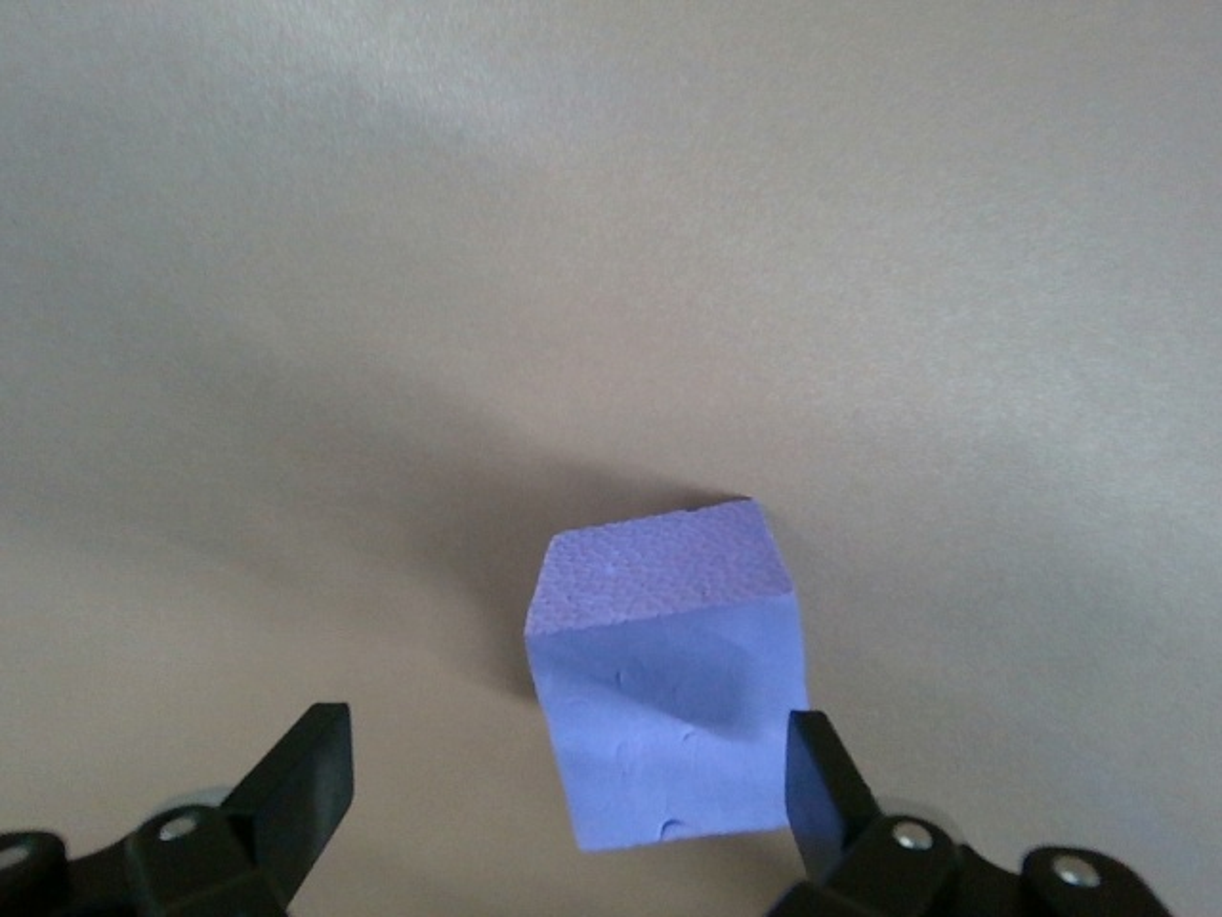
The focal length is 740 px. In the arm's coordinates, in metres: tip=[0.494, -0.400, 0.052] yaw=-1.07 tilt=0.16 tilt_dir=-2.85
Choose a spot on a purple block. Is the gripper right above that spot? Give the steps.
Purple block: at (663, 629)
Where the gripper would land: (570, 746)
Offset right in the picture: about 0.020 m
Offset up in the picture: about 0.029 m
Picture right, in the arm's axes = (cos(yaw), sin(yaw)) = (cos(-1.07), sin(-1.07)) = (0.480, -0.877)
Picture up, in the arm's axes = (-sin(yaw), cos(yaw)) = (0.877, 0.480)
Move = offset right * picture right + offset up * picture up = 0.020 * (0.480, -0.877) + 0.029 * (0.877, 0.480) = (0.035, -0.004) m
Target = tip + move = (0.494, -0.400) + (0.035, -0.004) = (0.529, -0.404) m
Distance to move = sqrt(0.035^2 + (-0.004)^2) = 0.035 m
Lined up (within 0.02 m)? 0.035 >= 0.02, so no
